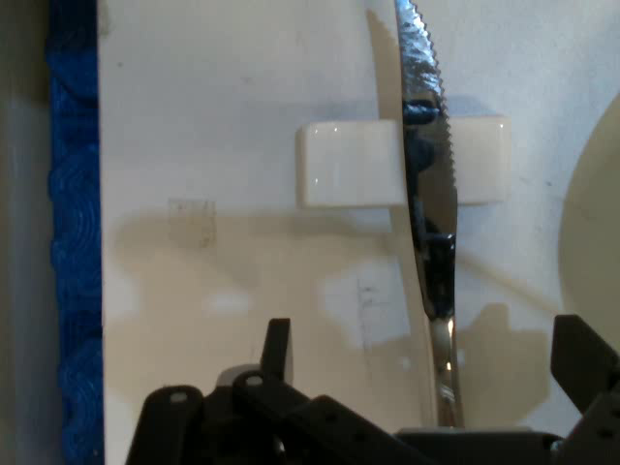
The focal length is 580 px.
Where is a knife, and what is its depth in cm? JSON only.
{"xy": [429, 165], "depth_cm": 20.8}
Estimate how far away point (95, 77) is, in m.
0.45
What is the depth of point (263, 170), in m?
0.23
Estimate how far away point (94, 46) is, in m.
0.44
